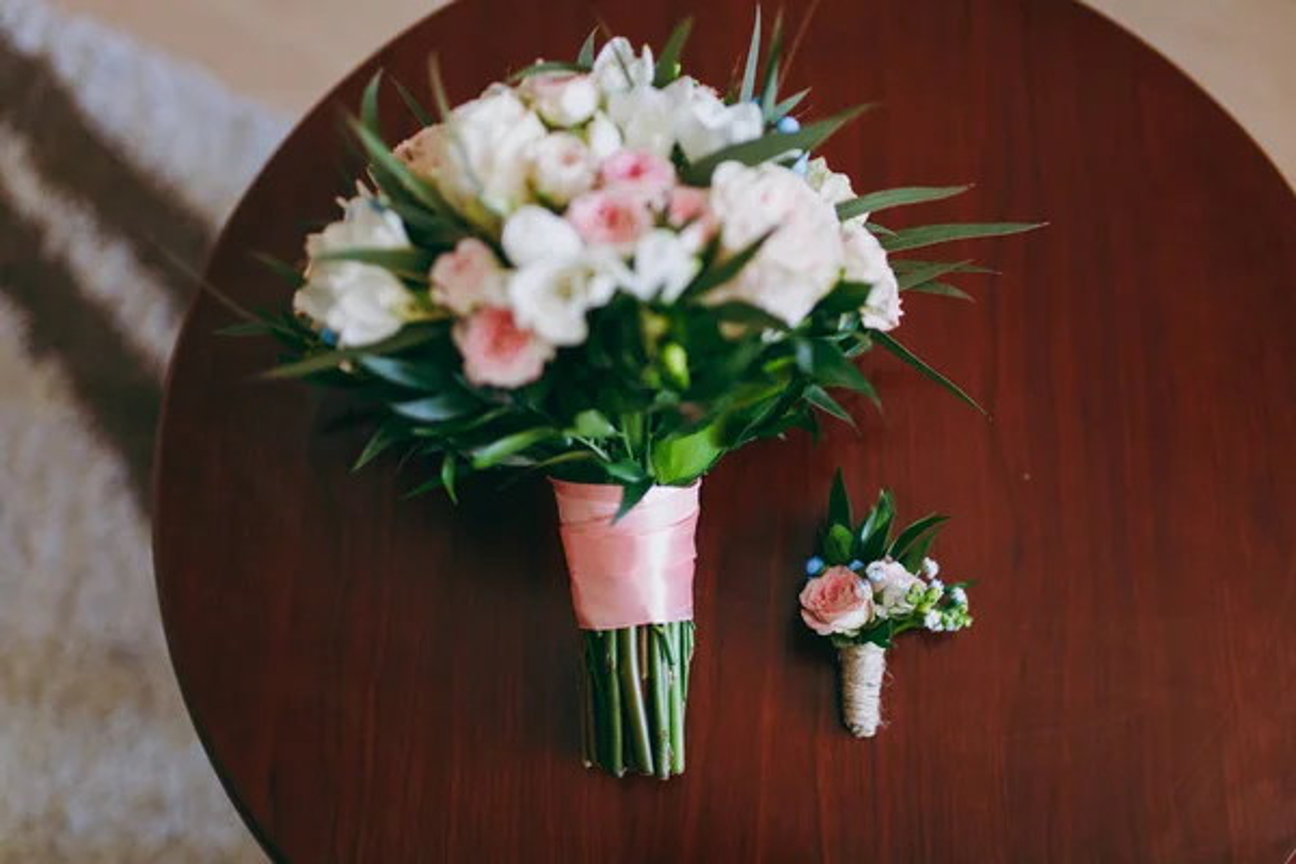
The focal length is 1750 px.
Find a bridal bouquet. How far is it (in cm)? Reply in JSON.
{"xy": [608, 318], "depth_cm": 76.3}
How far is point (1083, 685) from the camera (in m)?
0.939
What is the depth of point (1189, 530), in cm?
96.9
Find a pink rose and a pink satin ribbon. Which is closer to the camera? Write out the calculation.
Pink rose: pixel (500, 351), depth: about 73.4 cm
Pink satin ribbon: pixel (629, 554), depth: about 88.6 cm
Comparison: 73.4 < 88.6
Closer: pink rose
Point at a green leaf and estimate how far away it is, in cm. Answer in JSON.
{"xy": [770, 145], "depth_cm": 76.5}
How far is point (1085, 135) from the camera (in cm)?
104.8
